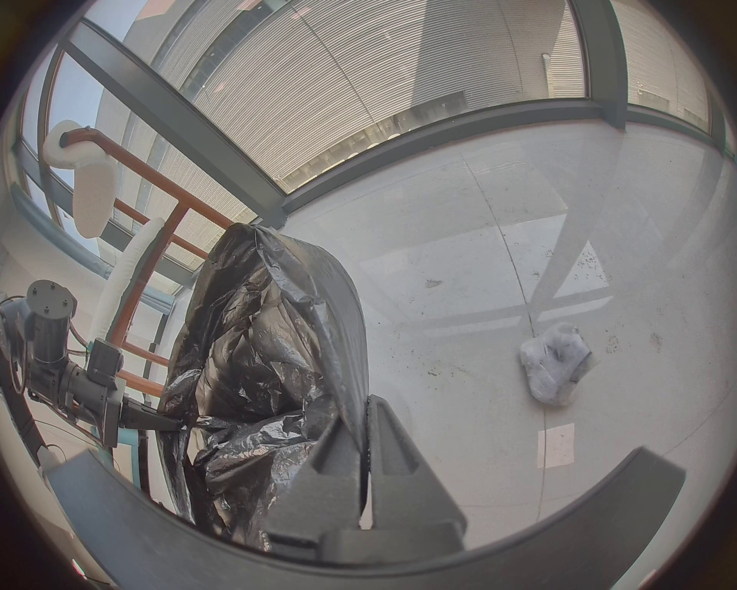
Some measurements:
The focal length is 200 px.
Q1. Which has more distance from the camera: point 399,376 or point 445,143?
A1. Point 445,143

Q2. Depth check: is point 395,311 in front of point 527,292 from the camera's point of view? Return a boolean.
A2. False

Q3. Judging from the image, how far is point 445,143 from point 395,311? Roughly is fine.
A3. Roughly 60 cm

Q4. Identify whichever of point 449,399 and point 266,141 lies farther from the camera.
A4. Point 266,141

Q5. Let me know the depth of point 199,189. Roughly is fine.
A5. Roughly 75 cm

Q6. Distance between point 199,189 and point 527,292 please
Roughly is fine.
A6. Roughly 135 cm

